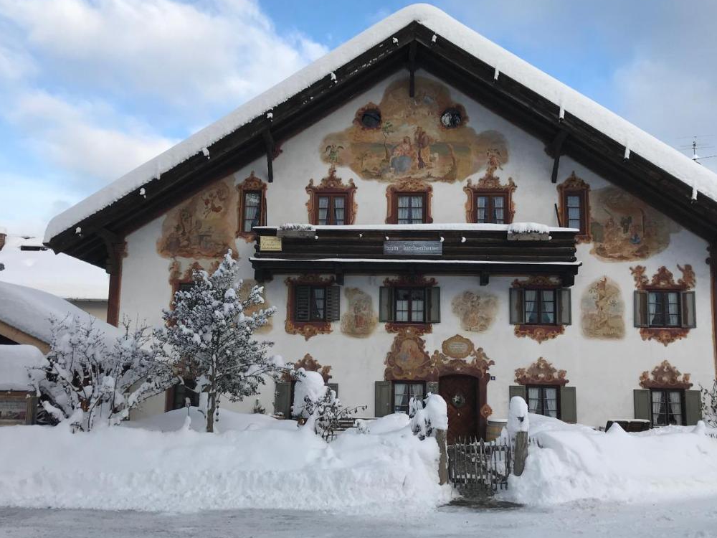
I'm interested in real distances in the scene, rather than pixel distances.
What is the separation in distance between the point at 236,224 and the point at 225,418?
565cm

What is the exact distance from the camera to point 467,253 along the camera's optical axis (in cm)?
1783

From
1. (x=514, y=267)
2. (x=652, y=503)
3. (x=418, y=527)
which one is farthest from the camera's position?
(x=514, y=267)

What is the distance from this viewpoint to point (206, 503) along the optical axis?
38.2ft

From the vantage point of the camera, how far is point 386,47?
1848 centimetres

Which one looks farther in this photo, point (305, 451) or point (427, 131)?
point (427, 131)

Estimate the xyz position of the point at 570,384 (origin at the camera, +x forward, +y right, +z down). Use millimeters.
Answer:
(18196, 5646, 3082)

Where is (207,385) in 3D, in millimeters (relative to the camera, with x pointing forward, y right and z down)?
(14347, -3122, 2409)

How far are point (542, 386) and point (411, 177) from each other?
6805 mm

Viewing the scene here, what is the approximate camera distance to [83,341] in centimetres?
1397

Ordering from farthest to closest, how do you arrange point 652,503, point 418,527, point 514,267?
point 514,267, point 652,503, point 418,527

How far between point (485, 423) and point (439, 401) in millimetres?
5600

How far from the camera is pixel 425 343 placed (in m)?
18.7

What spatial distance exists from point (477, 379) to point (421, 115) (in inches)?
303

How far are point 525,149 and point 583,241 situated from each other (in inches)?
122

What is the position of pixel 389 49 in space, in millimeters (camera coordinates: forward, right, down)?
(18497, 849, -5976)

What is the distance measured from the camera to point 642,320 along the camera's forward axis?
1826 cm

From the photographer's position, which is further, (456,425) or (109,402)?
(456,425)

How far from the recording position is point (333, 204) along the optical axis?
19709 mm

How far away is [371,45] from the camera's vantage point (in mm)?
18430

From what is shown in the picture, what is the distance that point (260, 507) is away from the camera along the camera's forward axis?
11.6m

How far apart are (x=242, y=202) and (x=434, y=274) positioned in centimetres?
585

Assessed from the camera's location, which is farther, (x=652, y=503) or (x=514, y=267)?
(x=514, y=267)
